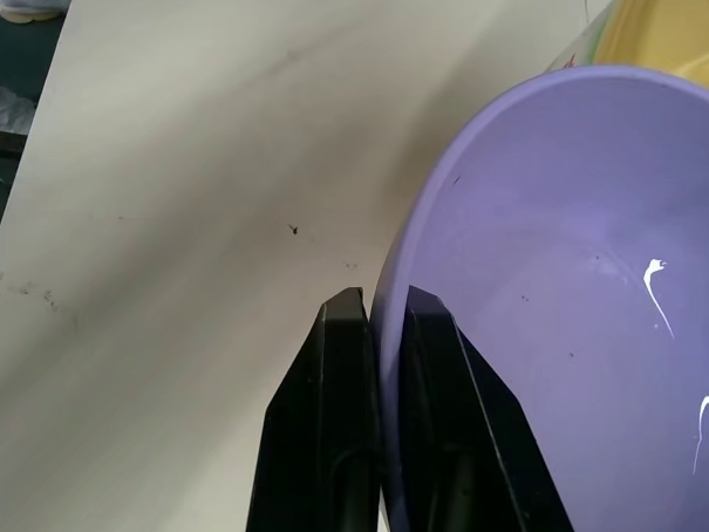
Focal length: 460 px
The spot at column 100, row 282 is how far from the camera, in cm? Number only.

21.8

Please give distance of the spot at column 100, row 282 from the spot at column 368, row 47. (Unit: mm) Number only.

210

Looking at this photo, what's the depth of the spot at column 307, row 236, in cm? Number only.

24.9

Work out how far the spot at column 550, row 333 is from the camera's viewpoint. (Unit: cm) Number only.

13.5

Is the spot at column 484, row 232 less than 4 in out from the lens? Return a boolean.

false

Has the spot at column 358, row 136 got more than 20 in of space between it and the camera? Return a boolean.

false

